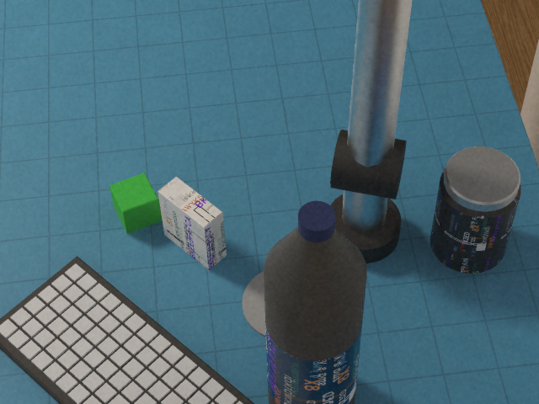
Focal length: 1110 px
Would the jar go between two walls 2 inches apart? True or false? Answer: false
